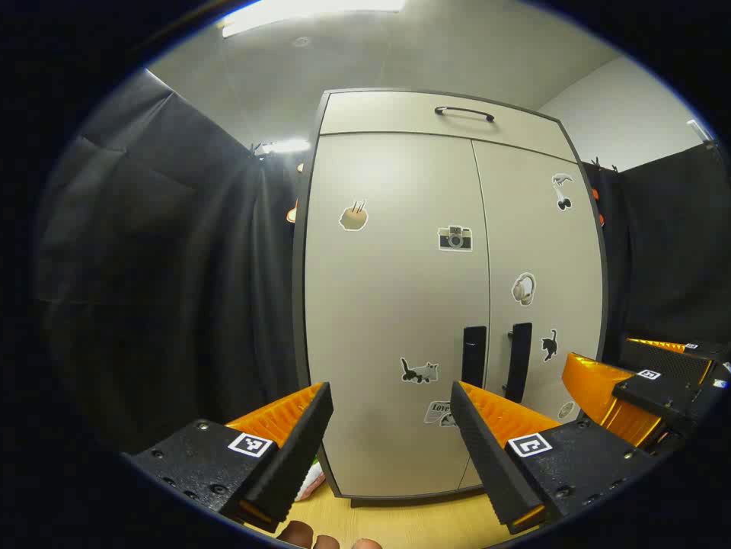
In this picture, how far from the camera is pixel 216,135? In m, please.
approximately 0.596 metres
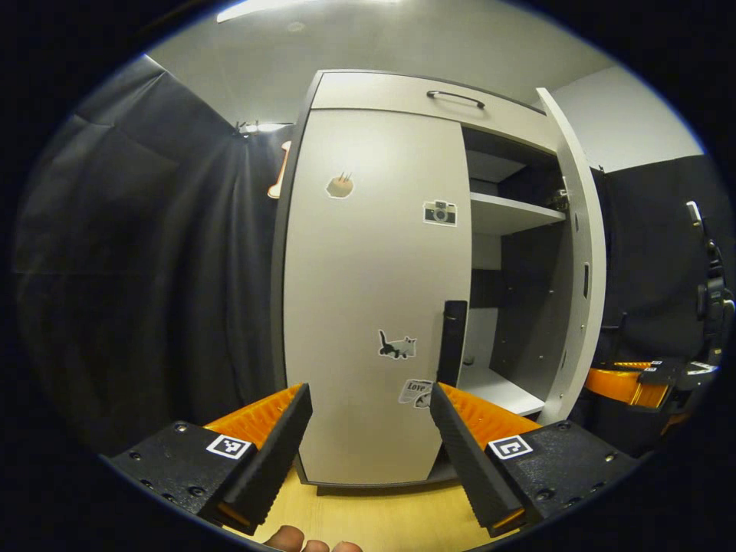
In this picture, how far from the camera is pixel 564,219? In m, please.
approximately 0.347 metres
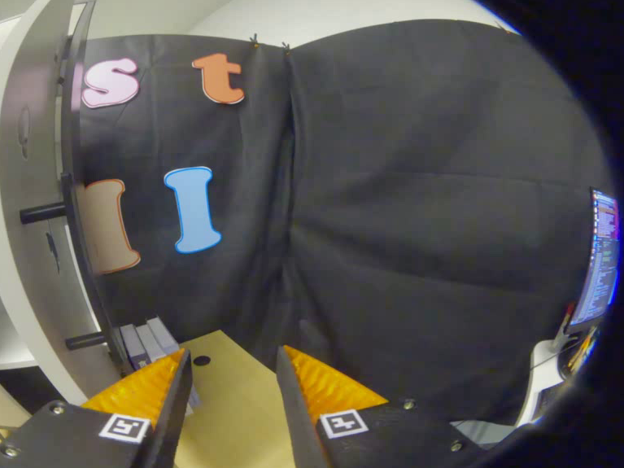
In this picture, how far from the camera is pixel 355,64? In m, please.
approximately 0.621 metres
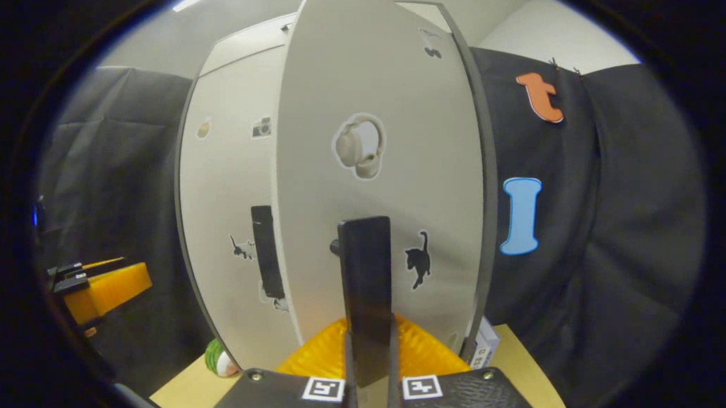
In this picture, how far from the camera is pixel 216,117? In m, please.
approximately 0.174 metres
